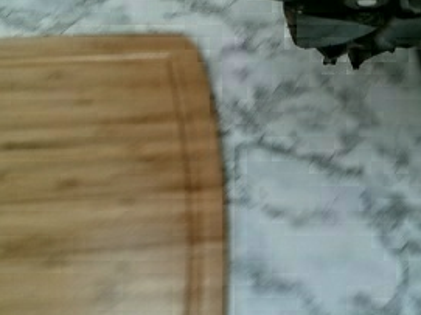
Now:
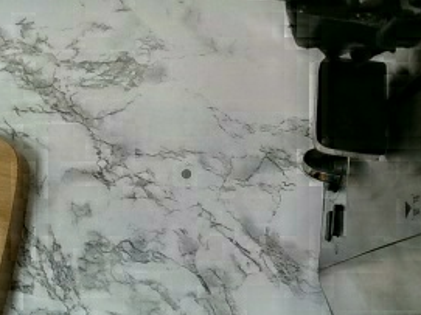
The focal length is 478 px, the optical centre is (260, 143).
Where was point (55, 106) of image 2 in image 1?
[191, 8]
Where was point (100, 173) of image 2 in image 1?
[244, 45]
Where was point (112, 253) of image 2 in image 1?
[275, 95]
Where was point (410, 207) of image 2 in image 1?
out of view
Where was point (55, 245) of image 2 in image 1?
[234, 100]
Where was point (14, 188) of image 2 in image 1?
[200, 64]
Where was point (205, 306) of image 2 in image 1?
[350, 111]
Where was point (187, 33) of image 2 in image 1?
out of view
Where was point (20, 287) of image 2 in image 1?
[224, 132]
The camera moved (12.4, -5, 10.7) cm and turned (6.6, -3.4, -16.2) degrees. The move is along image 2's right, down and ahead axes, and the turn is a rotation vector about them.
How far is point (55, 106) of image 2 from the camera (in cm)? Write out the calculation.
In image 1: (191, 8)
Lens distortion: small
With the camera's turn undone = (191, 8) rotated by (-6.6, 3.4, 16.2) degrees = (252, 56)
Parallax in x = 252 - 55 = 197 px
Pixels from centre = 252 - 260 = -8 px
Depth = (focal length × move right - pixels from centre × move ahead) / parallax = (478 × 12.4 - (-8) × 10.7) / 197 = (5927.2 - (-85.6)) / 197 = 6012.8 / 197 = 30.5 cm
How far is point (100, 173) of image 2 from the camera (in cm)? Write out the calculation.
In image 1: (244, 45)
Lens distortion: small
With the camera's turn undone = (244, 45) rotated by (-6.6, 3.4, 16.2) degrees = (292, 104)
Parallax in x = 292 - 100 = 192 px
Pixels from centre = 292 - 260 = 32 px
Depth = (focal length × move right - pixels from centre × move ahead) / parallax = (478 × 12.4 - 32 × 10.7) / 192 = (5927.2 - 342.4) / 192 = 5584.8 / 192 = 29.1 cm
